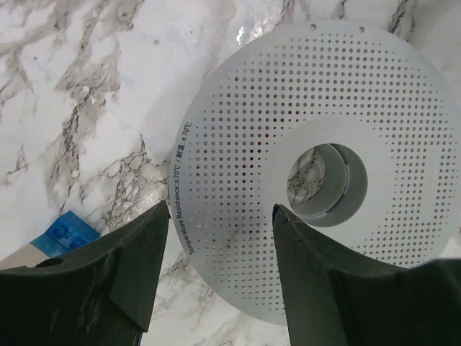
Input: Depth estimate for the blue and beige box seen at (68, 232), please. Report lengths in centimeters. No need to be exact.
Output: 21 centimeters
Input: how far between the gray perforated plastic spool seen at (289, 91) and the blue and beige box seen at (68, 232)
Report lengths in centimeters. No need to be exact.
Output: 19 centimeters
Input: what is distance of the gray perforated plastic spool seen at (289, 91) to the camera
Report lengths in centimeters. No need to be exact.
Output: 17 centimeters
